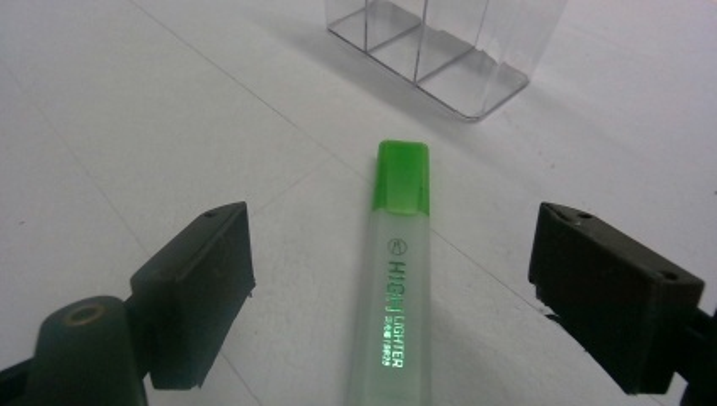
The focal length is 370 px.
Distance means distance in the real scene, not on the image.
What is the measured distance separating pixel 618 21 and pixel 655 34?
25 mm

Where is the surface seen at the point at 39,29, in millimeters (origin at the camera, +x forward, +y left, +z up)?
(257, 224, 122)

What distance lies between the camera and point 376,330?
0.124 metres

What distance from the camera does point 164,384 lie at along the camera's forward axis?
6.7cm

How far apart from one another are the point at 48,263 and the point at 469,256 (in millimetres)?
177

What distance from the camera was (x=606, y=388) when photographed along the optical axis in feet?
0.412

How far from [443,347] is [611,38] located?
0.244 m

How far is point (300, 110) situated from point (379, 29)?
0.258 ft

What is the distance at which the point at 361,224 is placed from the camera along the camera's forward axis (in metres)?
0.164

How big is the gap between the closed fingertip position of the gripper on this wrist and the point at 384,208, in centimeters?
3.9

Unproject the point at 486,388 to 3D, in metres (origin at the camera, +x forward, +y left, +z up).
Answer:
(0.125, -0.044, -0.064)

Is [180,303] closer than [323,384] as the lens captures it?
Yes

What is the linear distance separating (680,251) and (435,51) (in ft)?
0.496

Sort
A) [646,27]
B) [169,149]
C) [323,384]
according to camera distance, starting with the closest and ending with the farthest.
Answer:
[323,384]
[169,149]
[646,27]

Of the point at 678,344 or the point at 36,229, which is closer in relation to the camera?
the point at 678,344

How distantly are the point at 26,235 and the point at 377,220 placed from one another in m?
0.155

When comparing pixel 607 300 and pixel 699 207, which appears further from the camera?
pixel 699 207

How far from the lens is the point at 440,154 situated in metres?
0.187

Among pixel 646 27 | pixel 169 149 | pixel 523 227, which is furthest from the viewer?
pixel 646 27

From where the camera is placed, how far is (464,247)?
0.156 meters

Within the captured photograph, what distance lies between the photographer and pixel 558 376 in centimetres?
12.7

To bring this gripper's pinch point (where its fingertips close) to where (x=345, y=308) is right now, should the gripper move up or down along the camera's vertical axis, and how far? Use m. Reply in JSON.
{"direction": "down", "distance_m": 0.034}

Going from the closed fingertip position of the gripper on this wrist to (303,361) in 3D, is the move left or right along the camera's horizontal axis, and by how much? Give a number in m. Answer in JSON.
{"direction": "left", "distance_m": 0.028}

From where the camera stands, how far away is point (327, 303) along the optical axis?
14.3 centimetres

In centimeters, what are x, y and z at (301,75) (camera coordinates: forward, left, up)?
(22.6, 3.4, 7.8)

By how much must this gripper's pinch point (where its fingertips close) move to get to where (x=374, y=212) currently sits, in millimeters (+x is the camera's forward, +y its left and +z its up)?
(41, 2, 2)

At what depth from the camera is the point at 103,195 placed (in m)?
0.173
